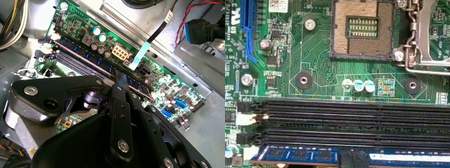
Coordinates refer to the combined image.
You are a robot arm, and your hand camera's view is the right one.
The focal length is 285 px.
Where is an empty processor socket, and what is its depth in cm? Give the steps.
Location: (361, 26)
Edges: (333, 26), (392, 29)
Apparent size = sqrt((392 - 333)^2 + (29 - 26)^2) = 59 px
Physical size ≈ 3.9 cm
Depth = focal length * physical size / apparent size = 285 * 3.9 / 59 = 18.8 cm
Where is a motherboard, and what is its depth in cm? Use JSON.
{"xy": [309, 62], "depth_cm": 19.5}
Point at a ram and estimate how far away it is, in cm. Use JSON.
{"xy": [295, 153], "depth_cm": 18.5}
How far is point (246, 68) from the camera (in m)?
0.196
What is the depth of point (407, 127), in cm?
19.4
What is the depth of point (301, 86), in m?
0.196
